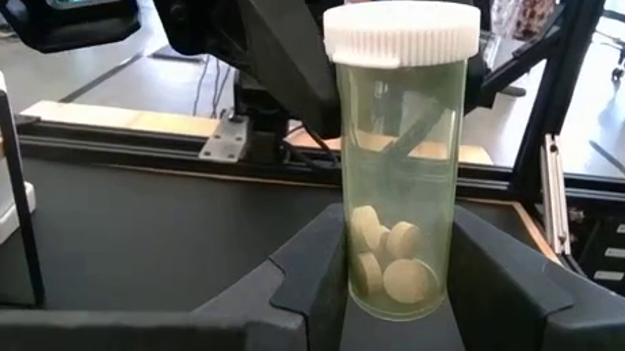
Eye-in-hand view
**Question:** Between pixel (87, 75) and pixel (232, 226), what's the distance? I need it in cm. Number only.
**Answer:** 315.7

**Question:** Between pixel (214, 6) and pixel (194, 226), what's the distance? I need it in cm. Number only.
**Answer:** 37.9

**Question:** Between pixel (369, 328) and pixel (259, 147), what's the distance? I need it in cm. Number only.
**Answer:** 28.8

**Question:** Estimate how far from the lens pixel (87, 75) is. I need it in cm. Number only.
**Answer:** 317.2

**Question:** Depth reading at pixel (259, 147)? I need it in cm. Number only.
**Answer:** 58.1

